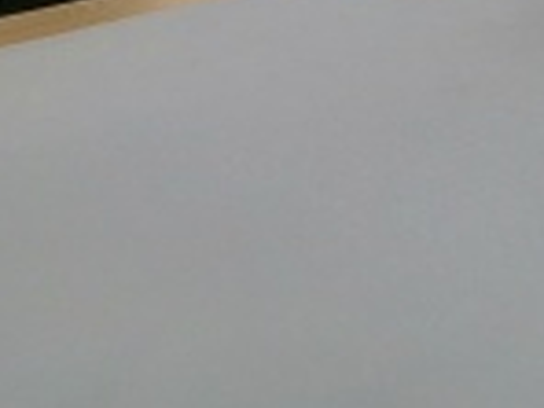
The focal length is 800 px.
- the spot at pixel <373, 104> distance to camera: 0.34 meters
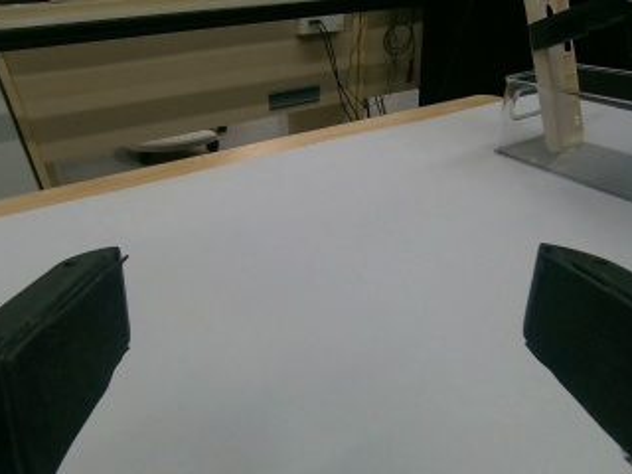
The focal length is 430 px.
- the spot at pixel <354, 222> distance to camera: 0.33 meters
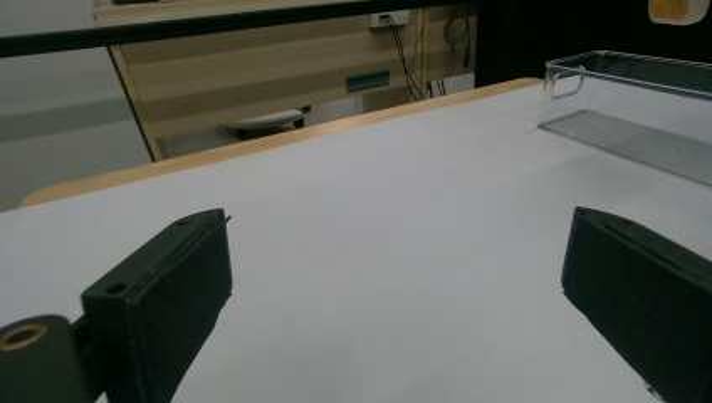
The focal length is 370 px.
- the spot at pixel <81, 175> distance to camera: 1.22 meters
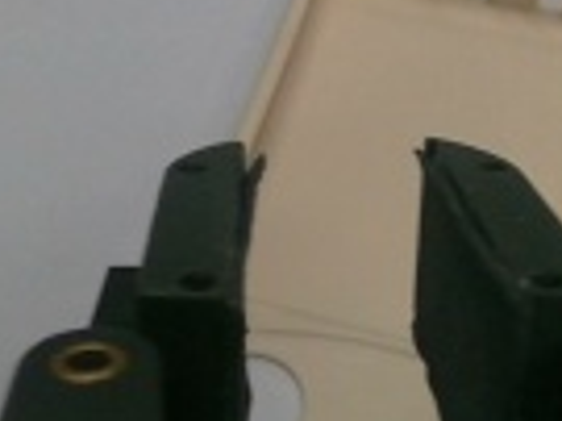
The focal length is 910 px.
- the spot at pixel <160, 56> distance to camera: 0.21 meters
